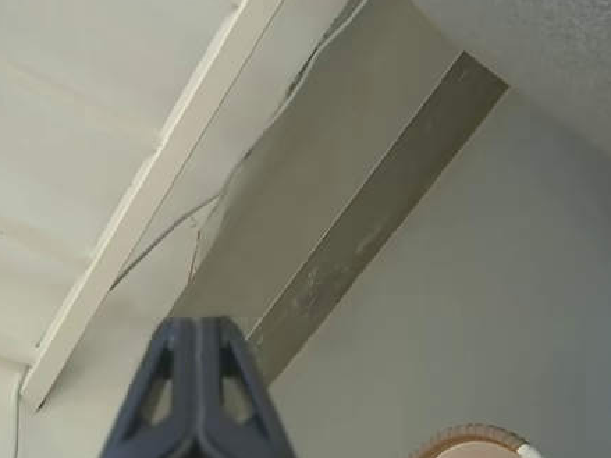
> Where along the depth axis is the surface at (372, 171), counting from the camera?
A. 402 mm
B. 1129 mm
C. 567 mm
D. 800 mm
D. 800 mm
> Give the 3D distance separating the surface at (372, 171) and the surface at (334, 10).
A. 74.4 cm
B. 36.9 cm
B. 36.9 cm
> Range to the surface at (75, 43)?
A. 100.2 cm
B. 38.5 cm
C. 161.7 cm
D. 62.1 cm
A. 100.2 cm
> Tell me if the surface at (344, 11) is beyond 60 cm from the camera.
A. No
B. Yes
B. Yes
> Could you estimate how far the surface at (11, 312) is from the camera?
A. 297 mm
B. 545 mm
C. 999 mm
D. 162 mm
C. 999 mm
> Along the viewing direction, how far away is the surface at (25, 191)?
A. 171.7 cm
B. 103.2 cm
B. 103.2 cm
